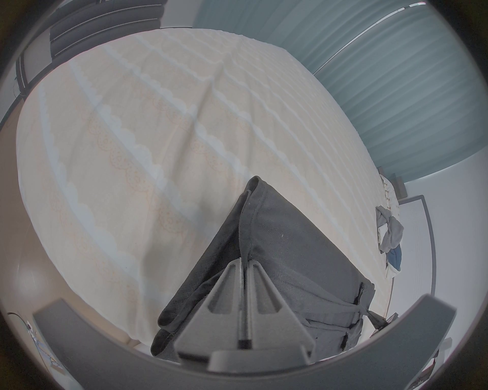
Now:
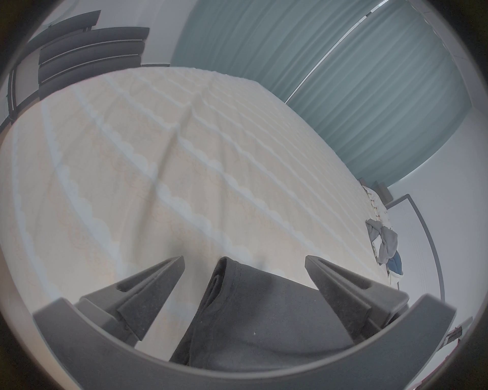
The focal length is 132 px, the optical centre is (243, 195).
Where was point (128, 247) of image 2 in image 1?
[167, 168]
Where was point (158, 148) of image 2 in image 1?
[195, 95]
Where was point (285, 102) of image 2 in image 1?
[313, 74]
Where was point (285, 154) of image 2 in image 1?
[308, 121]
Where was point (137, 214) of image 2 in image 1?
[177, 144]
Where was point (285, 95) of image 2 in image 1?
[313, 67]
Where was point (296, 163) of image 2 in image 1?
[317, 131]
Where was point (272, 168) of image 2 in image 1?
[295, 129]
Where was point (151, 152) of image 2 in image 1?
[189, 97]
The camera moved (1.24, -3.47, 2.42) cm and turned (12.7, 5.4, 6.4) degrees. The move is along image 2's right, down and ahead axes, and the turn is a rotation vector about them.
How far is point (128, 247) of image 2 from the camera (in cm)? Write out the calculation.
Same point in image 1: (167, 168)
Lens distortion: too large to triangulate
Depth by eye ≈ 8.3 cm
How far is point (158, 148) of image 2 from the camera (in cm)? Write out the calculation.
Same point in image 1: (195, 95)
Lens distortion: too large to triangulate
Depth by eye ≈ 14.4 cm
